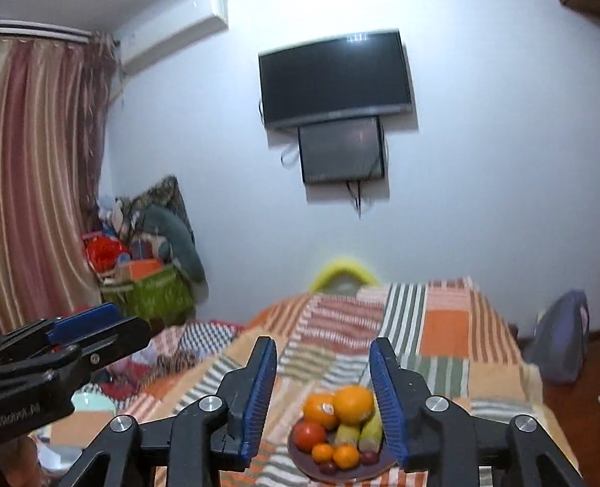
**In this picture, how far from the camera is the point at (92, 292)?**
1.54 m.

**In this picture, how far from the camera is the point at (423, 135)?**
1.31 m.

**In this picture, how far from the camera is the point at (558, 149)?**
1.07 m.

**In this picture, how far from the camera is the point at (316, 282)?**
1.60 m.

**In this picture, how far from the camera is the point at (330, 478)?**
0.32 m.

